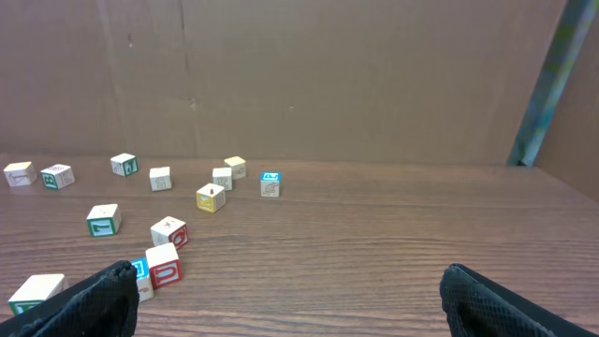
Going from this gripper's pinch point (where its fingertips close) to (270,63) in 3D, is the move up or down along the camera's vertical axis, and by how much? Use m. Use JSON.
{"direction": "up", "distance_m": 0.224}

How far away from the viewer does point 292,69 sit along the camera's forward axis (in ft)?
1.827

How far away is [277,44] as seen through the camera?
1.762ft

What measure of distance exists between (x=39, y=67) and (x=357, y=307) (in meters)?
0.681

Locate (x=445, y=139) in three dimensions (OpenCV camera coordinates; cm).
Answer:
(30.8, -5.7, 62.8)

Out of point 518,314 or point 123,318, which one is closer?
point 518,314

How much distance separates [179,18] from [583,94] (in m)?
0.744

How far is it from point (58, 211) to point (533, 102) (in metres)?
0.862

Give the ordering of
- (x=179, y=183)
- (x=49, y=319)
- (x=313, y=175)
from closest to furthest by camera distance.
(x=49, y=319)
(x=179, y=183)
(x=313, y=175)

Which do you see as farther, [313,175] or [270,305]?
[313,175]

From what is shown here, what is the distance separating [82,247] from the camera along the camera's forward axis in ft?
1.225

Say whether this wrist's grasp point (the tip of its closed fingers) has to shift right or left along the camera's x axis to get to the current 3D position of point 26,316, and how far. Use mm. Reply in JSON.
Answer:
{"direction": "left", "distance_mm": 54}

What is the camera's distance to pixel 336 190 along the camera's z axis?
20.83 inches

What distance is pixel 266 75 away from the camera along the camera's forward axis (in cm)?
56.0

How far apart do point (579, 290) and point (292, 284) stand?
1.071ft

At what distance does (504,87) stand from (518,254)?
1.142ft

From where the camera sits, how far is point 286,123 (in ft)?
1.970

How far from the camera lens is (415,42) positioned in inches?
21.40

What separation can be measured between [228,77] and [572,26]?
24.77 inches

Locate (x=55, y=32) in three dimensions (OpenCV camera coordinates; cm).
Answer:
(-42.6, -23.9, 53.2)

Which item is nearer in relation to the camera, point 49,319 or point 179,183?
point 49,319

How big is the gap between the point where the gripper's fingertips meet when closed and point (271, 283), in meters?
0.260

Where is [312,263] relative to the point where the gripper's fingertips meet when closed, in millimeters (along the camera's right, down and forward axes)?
(19, 81, 271)

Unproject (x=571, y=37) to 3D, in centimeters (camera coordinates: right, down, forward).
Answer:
(50.3, -23.7, 55.2)

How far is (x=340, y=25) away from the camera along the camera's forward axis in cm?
52.8

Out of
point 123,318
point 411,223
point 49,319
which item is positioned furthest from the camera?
point 411,223

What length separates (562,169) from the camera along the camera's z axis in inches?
23.72
